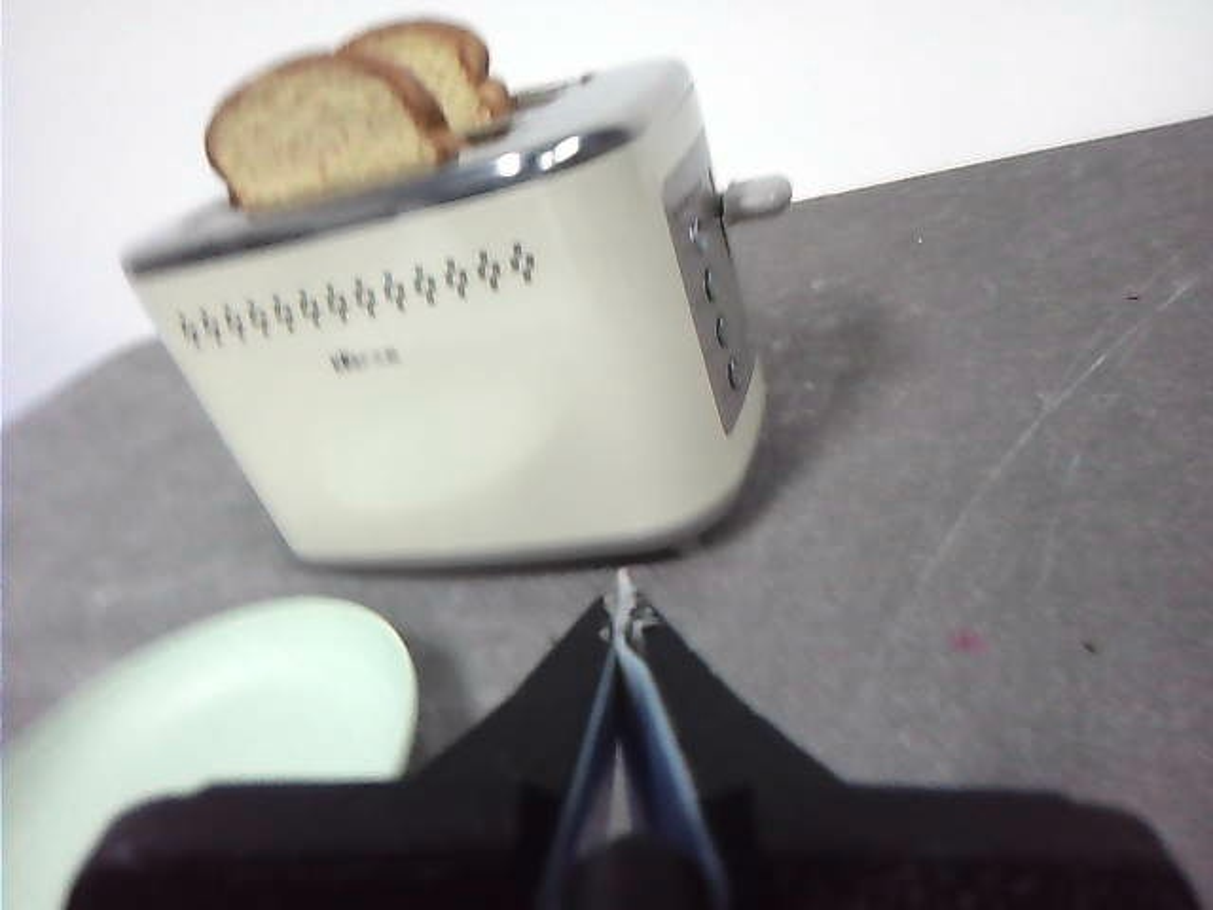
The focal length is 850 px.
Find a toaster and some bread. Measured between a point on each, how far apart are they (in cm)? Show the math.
Toaster: pixel (486, 359), depth ~ 32.7 cm
Bread: pixel (326, 124), depth ~ 33.8 cm
Difference across the image ~ 11.3 cm
Depth difference = 33.8 - 32.7 = 1.1 cm
Distance = sqrt(difference across the image**2 + depth difference**2) = sqrt(11.3**2 + 1.1**2) = 11.4 cm
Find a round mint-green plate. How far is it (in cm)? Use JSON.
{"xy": [275, 691], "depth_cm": 37.2}
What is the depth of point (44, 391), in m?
1.059
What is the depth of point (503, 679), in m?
0.345
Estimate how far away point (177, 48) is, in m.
0.796
